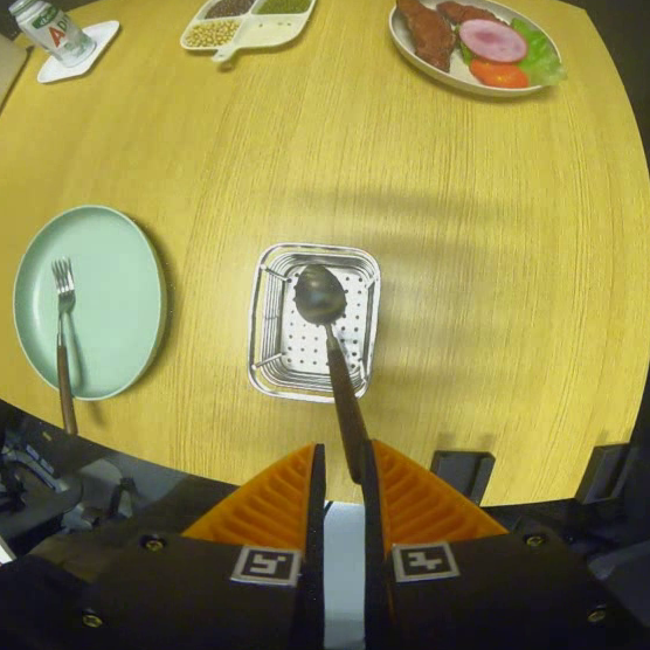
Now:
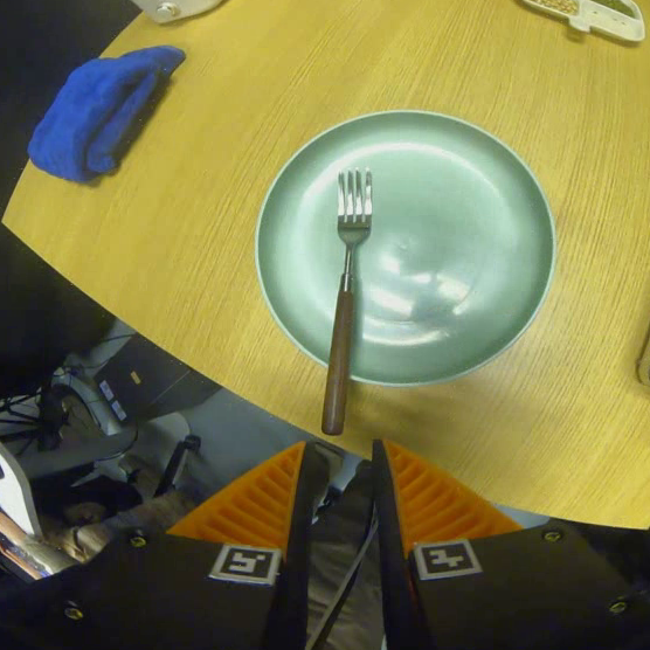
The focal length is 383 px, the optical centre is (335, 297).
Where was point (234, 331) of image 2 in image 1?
[34, 383]
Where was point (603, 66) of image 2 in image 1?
[250, 85]
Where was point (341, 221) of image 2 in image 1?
[59, 297]
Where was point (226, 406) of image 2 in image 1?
hidden
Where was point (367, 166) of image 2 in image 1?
[64, 255]
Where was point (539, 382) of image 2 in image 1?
[202, 385]
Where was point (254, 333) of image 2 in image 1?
[42, 382]
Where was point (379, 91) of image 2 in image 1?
[73, 187]
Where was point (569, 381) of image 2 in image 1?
[226, 380]
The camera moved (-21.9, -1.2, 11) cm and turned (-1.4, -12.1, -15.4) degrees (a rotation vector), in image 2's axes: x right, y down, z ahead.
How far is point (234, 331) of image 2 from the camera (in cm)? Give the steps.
In image 1: (34, 383)
Lens distortion: too large to triangulate
Depth ≈ 31.0 cm
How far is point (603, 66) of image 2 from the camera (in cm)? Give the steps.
In image 1: (250, 85)
Lens distortion: too large to triangulate
Depth ≈ 24.2 cm
